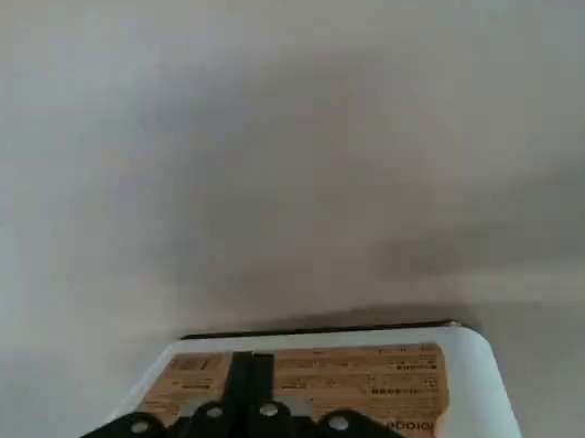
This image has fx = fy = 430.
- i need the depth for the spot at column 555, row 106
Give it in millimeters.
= 180
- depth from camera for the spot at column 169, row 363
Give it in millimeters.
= 250
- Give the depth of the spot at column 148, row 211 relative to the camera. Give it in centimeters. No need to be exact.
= 25
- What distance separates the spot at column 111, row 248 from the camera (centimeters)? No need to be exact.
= 26
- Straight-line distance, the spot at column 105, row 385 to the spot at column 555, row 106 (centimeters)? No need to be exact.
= 34
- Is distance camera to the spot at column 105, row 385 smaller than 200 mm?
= no
